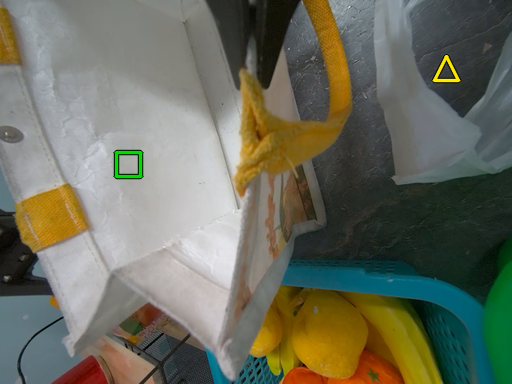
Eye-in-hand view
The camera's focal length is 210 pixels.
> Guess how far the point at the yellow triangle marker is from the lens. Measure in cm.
approx. 18.6 centimeters
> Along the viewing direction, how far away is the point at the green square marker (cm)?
approx. 21.0 centimeters
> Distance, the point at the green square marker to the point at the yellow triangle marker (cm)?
approx. 29.5 centimeters
